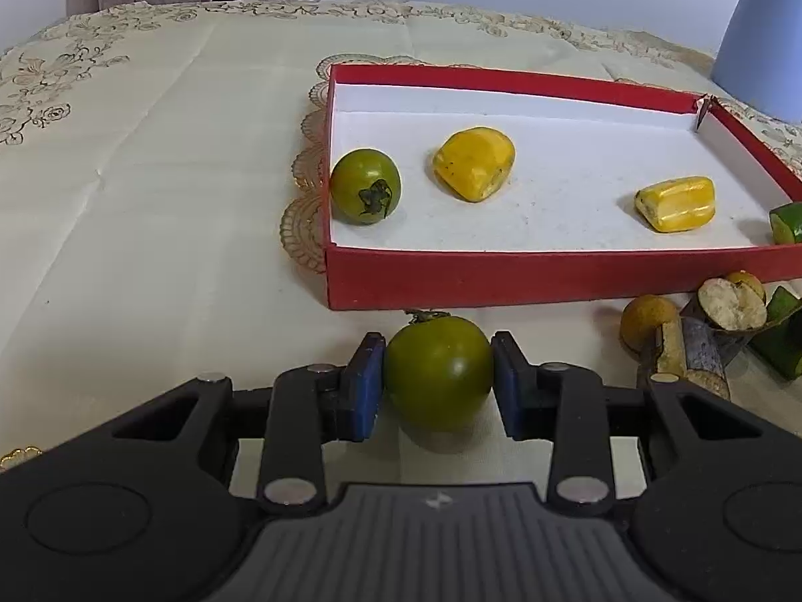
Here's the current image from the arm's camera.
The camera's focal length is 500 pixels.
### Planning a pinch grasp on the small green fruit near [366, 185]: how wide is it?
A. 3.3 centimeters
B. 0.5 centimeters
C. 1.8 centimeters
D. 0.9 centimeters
A

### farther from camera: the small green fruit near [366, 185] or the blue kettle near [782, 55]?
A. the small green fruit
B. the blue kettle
B

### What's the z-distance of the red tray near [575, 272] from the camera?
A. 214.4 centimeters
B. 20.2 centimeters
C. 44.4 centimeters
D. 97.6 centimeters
B

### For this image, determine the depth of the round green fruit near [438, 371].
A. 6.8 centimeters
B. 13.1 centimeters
B

